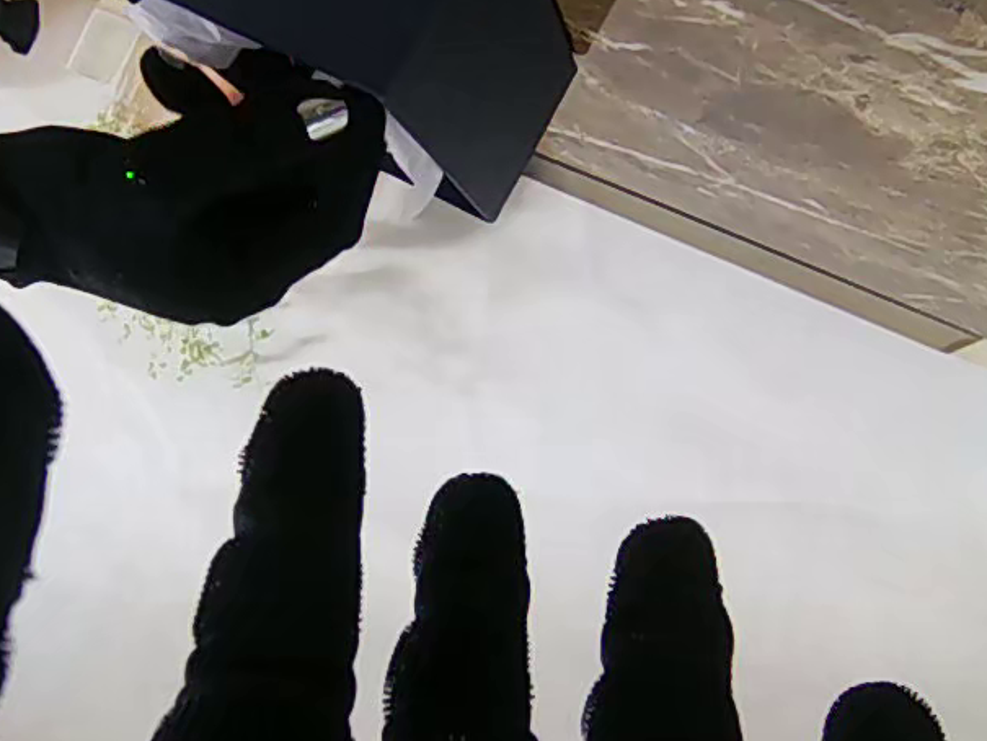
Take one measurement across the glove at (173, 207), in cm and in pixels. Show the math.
Actual size ≈ 13.0 cm
Edges: (18, 252), (382, 148)
Apparent size = √((382 − 18)² + (252 − 148)²) = 379 px
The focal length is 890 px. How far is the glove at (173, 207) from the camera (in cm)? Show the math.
Distance = focal length × actual size / apparent size = 890 × 13.0 / 379 = 30.5 cm
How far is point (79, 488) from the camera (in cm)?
79.1
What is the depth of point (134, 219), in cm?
29.3
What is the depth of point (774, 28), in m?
0.264
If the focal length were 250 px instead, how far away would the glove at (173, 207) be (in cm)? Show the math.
Distance = focal length × actual size / apparent size = 250 × 13.0 / 379 = 8.6 cm
